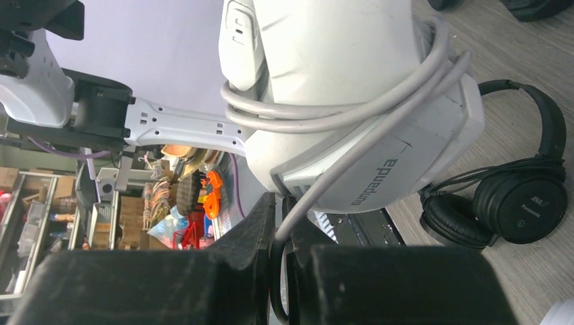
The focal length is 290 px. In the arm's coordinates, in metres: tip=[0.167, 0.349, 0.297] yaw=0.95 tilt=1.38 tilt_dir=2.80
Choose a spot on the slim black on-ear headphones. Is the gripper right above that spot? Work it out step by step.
Slim black on-ear headphones: at (515, 210)
Going straight down, the gripper lands at: (482, 234)
Gap right in the picture ≈ 0.031 m
Gap up in the picture ≈ 0.016 m
Picture right, in the arm's axes = (cos(yaw), sin(yaw)) = (cos(0.95), sin(0.95)) = (0.582, 0.813)
Picture up, in the arm's axes = (-sin(yaw), cos(yaw)) = (-0.813, 0.582)
Move = gap right * picture right + gap up * picture up = 0.031 * (0.582, 0.813) + 0.016 * (-0.813, 0.582) = (0.005, 0.035) m
Goal = tip + move = (0.167, 0.349) + (0.005, 0.035) = (0.172, 0.384) m
Length of the move = sqrt(0.005^2 + 0.035^2) = 0.035 m
Lined up (within 0.02 m)? 0.035 >= 0.02, so no
